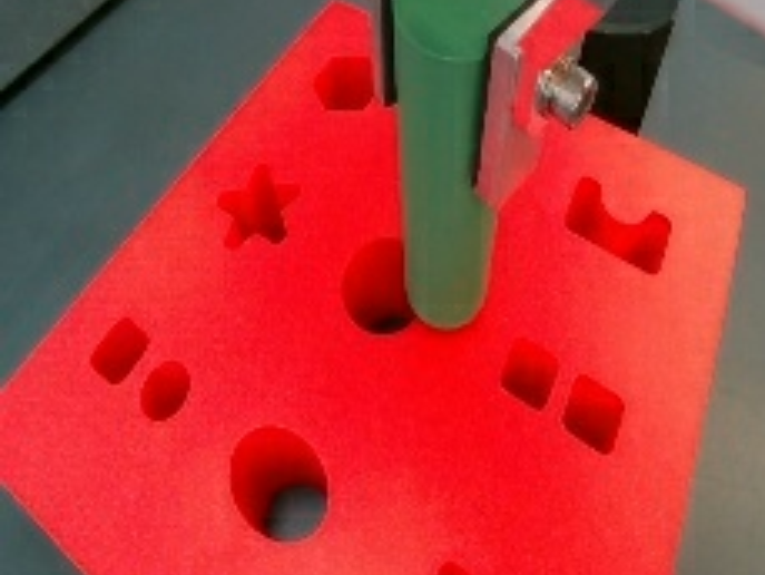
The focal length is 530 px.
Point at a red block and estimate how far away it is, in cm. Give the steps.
Pixel: (302, 382)
Endpoints: (81, 294), (701, 416)
Apparent size = sqrt((701 - 81)^2 + (416 - 294)^2) = 632 px
Real size: about 24.0 cm
Depth = focal length * real size / apparent size = 530 * 24.0 / 632 = 20.1 cm
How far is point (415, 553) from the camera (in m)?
0.165
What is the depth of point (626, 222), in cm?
22.2
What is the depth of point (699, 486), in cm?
22.0
